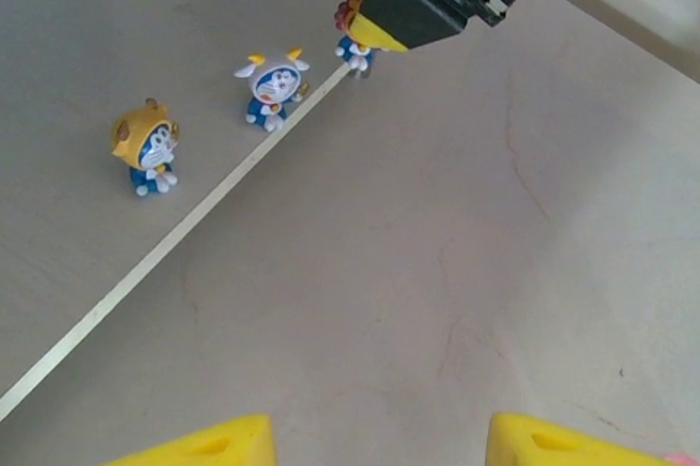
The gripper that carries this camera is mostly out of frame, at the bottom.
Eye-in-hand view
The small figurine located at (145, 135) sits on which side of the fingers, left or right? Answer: left
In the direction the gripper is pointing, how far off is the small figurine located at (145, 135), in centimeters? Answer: about 18.9 centimeters
